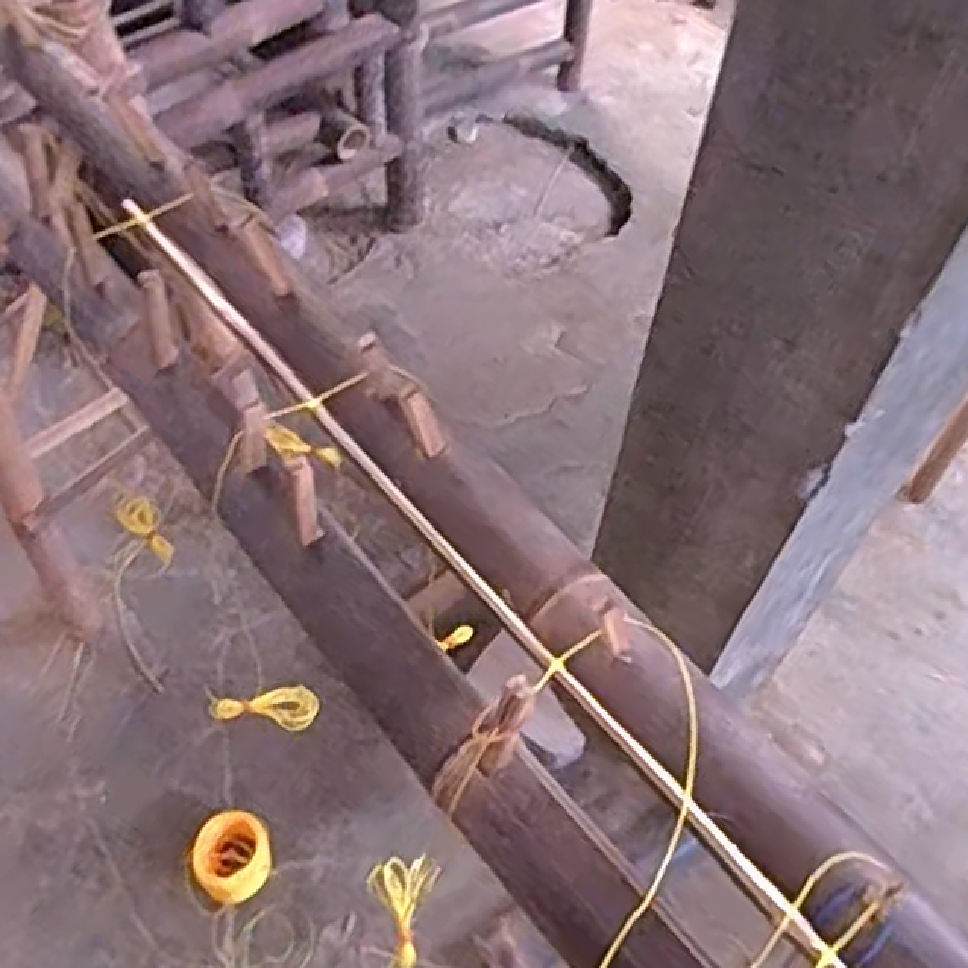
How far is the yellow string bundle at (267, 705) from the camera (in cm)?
94.1
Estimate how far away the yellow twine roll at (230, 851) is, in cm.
133.3
